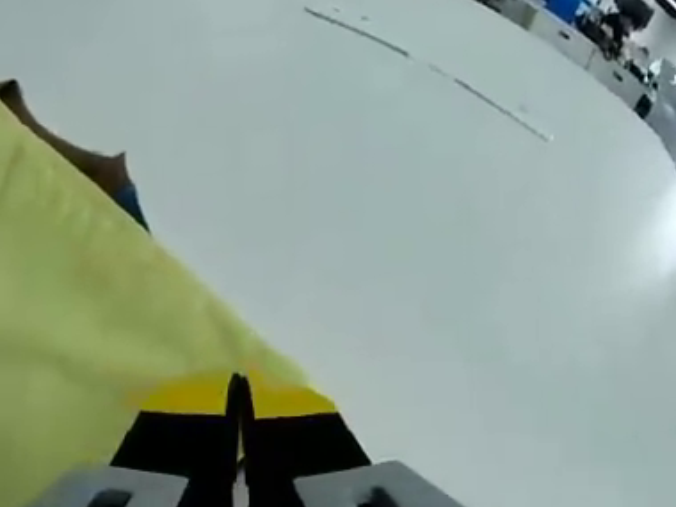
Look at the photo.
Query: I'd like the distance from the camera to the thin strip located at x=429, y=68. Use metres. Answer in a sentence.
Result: The thin strip located at x=429, y=68 has a depth from the camera of 0.330 m.
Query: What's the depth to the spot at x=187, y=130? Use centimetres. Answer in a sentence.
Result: From the viewpoint of this photo, the spot at x=187, y=130 is 18.5 cm away.
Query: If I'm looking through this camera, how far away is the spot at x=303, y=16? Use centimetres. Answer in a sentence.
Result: From where the picture was taken, the spot at x=303, y=16 is about 33.0 cm away.
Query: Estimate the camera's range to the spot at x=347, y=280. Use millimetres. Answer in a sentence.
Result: Along the camera's viewing axis, the spot at x=347, y=280 is 162 mm out.
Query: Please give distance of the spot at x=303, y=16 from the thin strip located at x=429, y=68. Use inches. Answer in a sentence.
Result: The spot at x=303, y=16 and the thin strip located at x=429, y=68 sit about 5.4 in from each other.
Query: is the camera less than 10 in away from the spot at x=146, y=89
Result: Yes
